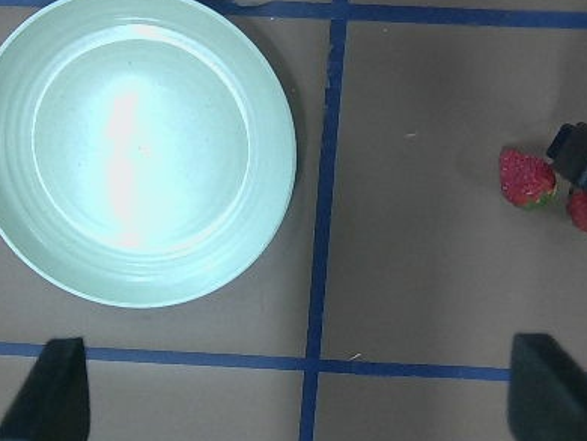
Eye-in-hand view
**Question:** State whether the pale mint-green plate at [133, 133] appears left or right of the gripper. Return JSON.
**Answer:** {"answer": "left"}

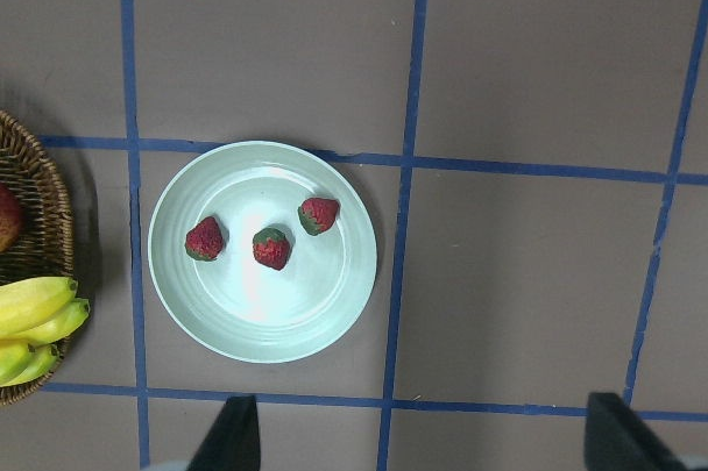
**Question:** State whether the plate at [252, 312] appears left or right of the gripper. Return JSON.
**Answer:** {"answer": "left"}

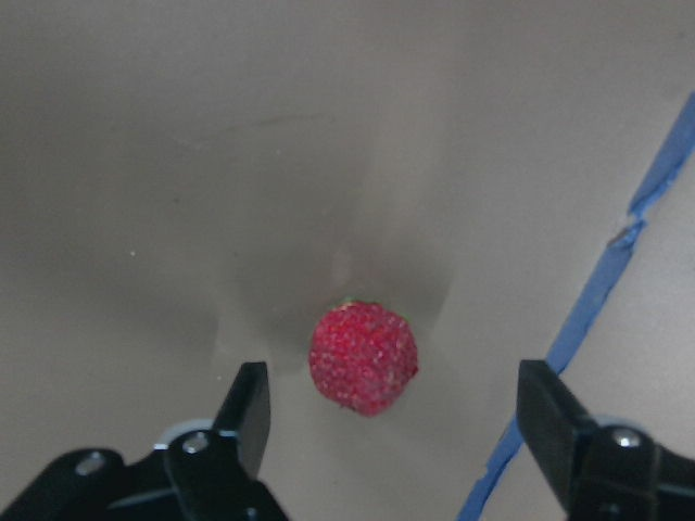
**Question:** State whether the blue tape at [677, 149] appears left or right of the gripper. Return JSON.
**Answer:** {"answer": "right"}

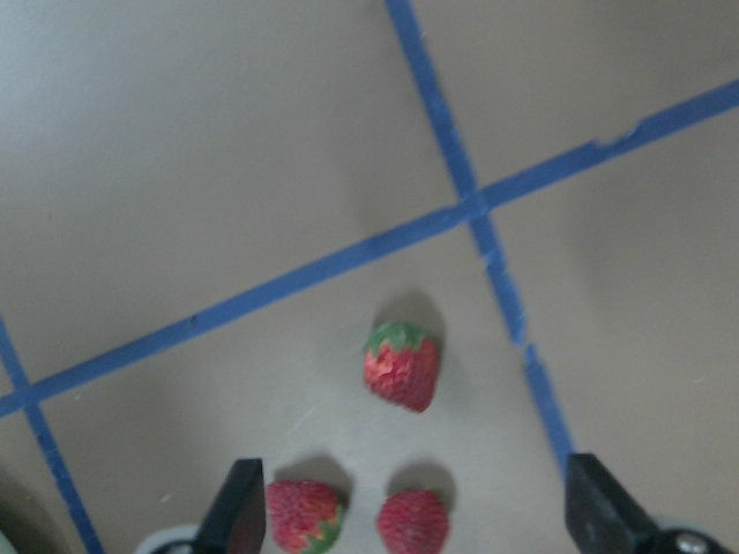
**Question:** State whether the blue tape at [52, 456] appears left or right of the gripper. Return JSON.
**Answer:** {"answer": "left"}

